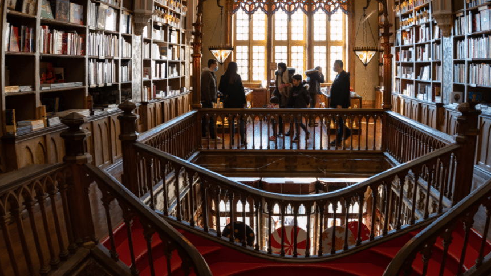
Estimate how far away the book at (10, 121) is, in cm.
399.6
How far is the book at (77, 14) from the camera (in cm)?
540.2
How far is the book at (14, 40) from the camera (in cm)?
425.4
